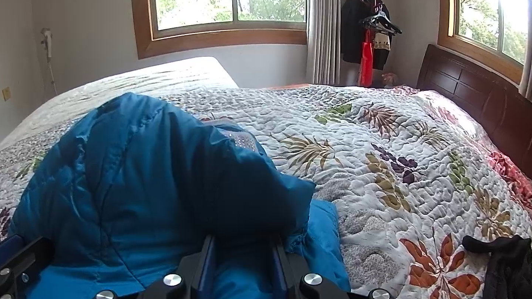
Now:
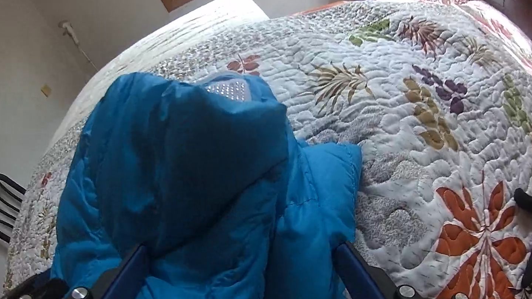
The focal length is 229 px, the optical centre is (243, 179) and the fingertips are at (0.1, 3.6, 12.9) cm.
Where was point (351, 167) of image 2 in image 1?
[334, 218]
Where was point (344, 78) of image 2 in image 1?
[316, 148]
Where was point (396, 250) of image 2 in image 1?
[375, 287]
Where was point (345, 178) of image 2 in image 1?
[333, 224]
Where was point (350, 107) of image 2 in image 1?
[322, 172]
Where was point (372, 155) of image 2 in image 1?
[345, 212]
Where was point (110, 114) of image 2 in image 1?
[121, 128]
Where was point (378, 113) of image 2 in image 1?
[347, 178]
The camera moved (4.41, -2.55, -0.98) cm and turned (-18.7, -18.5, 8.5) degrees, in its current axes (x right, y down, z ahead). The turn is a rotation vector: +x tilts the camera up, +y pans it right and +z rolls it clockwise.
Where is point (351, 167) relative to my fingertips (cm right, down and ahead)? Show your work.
In image 1: (334, 218)
Lens distortion: small
Corrected for the turn = (334, 218) rotated by (18.7, 18.5, -8.5) degrees = (438, 119)
Shift in x = 438 - 351 = 87 px
Pixels from centre = 438 - 243 = 195 px
Depth = (focal length * move right - pixels from centre * move ahead) / shift = (229 * 4.41 - 195 * (-0.98)) / 87 = (1009.89 - (-191.1)) / 87 = 1200.99 / 87 = 13.8 cm
Right of the camera ~ 7.2 cm
Down from the camera ~ -0.8 cm
From the fingertips = (right, down, depth) - fingertips = (7.2, -0.8, 13.8) - (0.1, 3.6, 12.9) = (7.1, -4.4, 0.9) cm
Between the fingers? no
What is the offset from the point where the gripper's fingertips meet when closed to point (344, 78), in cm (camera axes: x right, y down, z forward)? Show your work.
In image 1: (316, 148)
Lens distortion: too large to triangulate
Estimated depth ~ 20.8 cm
Right of the camera ~ 10.8 cm
Down from the camera ~ -10.7 cm
From the fingertips = (right, down, depth) - fingertips = (10.8, -10.7, 20.8) - (0.1, 3.6, 12.9) = (10.7, -14.3, 7.9) cm
Between the fingers? no
